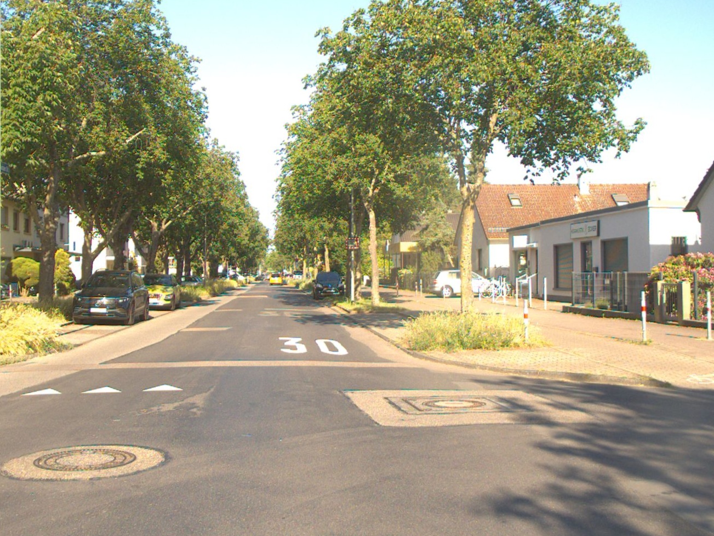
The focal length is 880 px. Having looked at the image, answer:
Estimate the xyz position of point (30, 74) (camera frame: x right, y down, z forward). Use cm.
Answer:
(-768, -434, 2034)

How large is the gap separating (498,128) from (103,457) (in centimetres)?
1425

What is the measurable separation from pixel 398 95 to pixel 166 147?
646 inches

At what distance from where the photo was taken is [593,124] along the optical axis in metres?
17.3

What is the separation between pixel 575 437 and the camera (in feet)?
26.9

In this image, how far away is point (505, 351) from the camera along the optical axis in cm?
1657

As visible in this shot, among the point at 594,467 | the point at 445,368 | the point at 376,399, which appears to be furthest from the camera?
the point at 445,368

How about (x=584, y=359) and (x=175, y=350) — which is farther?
(x=175, y=350)

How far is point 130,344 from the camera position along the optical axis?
19.4m

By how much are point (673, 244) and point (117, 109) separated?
19.7 m

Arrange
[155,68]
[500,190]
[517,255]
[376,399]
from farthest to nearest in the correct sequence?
[500,190] > [517,255] > [155,68] > [376,399]

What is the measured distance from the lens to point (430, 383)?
1199cm

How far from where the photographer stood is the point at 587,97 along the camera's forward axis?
1823 cm

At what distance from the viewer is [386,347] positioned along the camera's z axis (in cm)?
1898

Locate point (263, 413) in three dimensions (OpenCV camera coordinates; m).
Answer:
(-1.00, 1.47, 9.35)

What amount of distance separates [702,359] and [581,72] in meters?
5.37

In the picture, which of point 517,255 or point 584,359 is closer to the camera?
point 584,359

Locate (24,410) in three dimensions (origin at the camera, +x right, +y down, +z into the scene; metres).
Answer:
(-3.72, 1.52, 9.76)

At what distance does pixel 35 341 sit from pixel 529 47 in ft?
38.6

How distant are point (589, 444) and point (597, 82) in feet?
35.2

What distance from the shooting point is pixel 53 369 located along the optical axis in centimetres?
1425

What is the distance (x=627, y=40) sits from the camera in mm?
17299

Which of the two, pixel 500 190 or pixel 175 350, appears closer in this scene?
pixel 175 350
